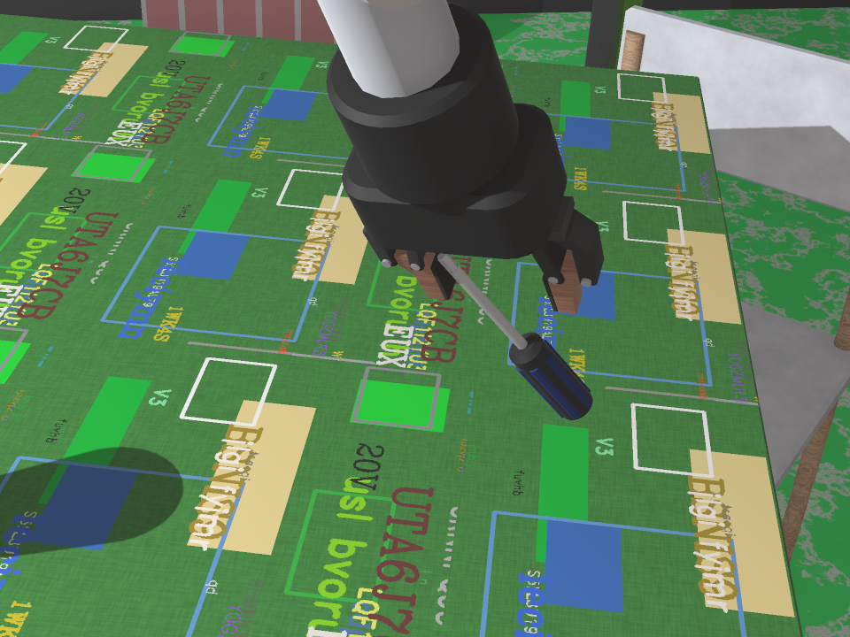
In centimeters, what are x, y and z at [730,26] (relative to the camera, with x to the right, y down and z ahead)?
(102.1, -97.4, 410.3)

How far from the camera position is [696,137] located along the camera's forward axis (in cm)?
127.3

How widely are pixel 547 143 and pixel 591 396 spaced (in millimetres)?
203

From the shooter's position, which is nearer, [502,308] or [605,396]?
[605,396]

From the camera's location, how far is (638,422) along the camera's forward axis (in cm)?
87.0

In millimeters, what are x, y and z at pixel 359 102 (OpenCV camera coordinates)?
(-24, -80, 453)

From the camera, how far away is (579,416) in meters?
0.65

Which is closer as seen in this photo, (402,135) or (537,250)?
(402,135)

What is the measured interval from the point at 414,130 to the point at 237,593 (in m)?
0.37

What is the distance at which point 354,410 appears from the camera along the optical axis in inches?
34.08

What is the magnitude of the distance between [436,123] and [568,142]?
2.696 ft

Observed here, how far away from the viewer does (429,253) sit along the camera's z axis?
57.1cm

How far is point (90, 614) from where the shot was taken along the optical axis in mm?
698

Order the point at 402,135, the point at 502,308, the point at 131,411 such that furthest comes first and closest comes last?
1. the point at 502,308
2. the point at 131,411
3. the point at 402,135

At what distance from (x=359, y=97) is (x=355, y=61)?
0.057 ft

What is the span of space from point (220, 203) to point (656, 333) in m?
0.41

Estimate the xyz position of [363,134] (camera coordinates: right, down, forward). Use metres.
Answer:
(-0.023, -0.068, 0.456)

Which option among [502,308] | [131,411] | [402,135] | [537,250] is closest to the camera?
[402,135]

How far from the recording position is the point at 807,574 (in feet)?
6.52

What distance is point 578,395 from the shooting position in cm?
64.3

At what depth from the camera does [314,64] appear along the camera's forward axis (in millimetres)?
1386

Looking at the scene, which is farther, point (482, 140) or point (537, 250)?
point (537, 250)

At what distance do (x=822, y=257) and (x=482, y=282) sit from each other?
2030 mm
